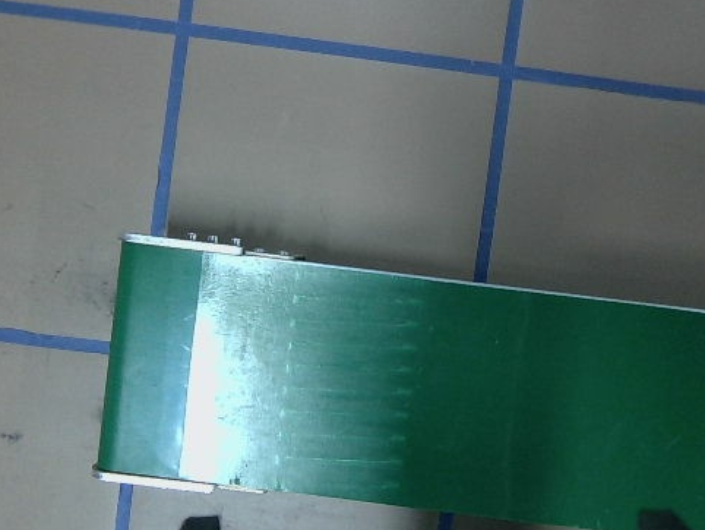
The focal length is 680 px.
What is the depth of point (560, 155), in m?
0.51
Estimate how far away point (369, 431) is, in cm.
43.8
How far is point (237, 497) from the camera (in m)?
0.51
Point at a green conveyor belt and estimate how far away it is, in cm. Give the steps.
Pixel: (265, 374)
Endpoints: (465, 512), (492, 287)
Size in pixels = √((492 - 465)² + (512 - 287)²) = 227 px
True size ≈ 14.6 cm
Depth = focal length · true size / size in pixels = 680 · 14.6 / 227 = 43.7 cm
